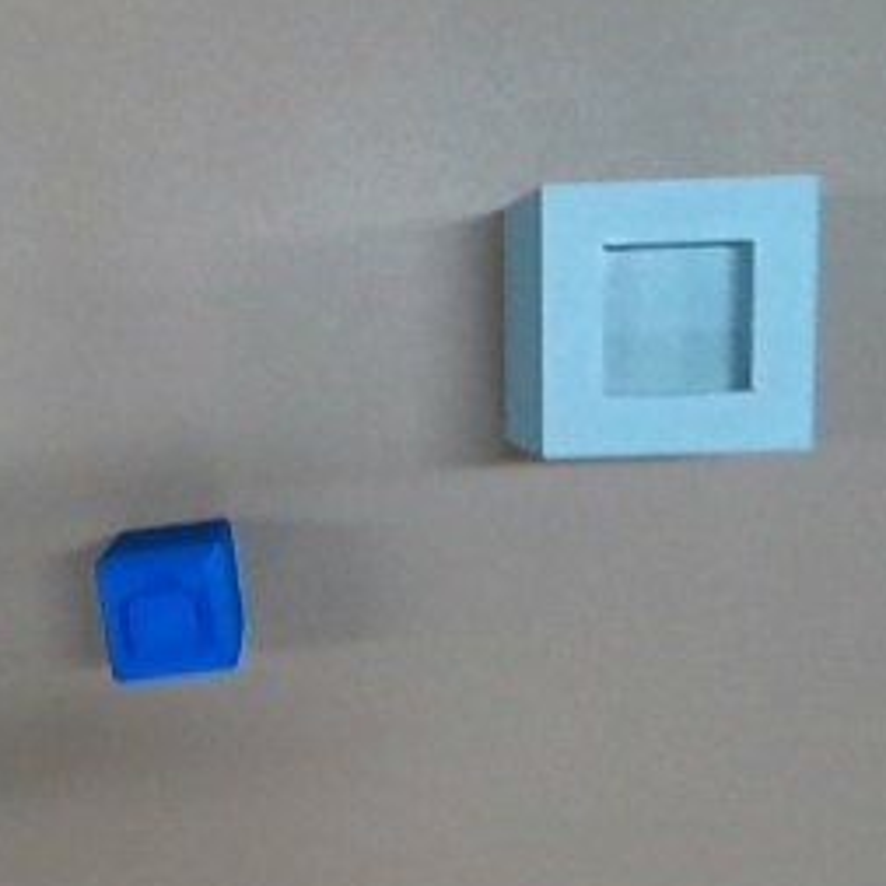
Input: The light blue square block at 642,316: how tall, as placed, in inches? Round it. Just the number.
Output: 3
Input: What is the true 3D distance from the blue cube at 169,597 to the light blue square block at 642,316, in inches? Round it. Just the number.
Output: 7
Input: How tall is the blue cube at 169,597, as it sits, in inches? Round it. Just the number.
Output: 3
